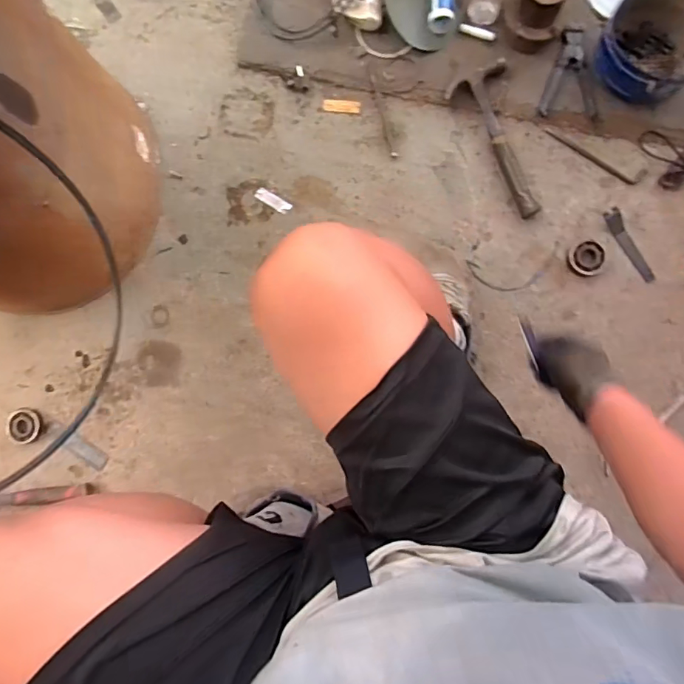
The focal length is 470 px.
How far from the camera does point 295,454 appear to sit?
964mm

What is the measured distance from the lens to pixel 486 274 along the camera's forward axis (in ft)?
3.25

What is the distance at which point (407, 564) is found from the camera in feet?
1.38

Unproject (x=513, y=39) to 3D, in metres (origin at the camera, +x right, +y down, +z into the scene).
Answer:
(0.372, -0.658, 1.026)

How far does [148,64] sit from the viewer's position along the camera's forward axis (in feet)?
3.68

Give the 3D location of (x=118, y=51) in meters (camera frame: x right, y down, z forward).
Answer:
(-0.534, -0.695, 1.128)

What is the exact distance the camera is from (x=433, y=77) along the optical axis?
3.403ft

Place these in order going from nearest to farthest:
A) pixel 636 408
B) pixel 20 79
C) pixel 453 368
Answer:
pixel 453 368, pixel 636 408, pixel 20 79

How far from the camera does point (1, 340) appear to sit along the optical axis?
1.07 m

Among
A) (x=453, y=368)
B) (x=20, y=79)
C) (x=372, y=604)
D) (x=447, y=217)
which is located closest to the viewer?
(x=372, y=604)

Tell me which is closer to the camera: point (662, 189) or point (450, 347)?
point (450, 347)

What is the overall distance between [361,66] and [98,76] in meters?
0.54

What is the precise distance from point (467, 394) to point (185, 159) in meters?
0.93

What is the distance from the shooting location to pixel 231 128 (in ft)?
3.49

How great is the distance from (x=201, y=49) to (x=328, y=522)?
1.12 metres

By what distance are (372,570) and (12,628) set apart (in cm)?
32.6

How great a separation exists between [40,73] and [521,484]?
861mm

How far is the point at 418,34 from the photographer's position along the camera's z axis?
103.9 centimetres

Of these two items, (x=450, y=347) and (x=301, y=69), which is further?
(x=301, y=69)

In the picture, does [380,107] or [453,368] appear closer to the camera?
[453,368]

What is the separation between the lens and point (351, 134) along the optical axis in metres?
1.04

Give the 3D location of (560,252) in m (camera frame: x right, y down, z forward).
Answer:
(0.453, -0.186, 0.979)

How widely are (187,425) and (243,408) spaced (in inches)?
4.83
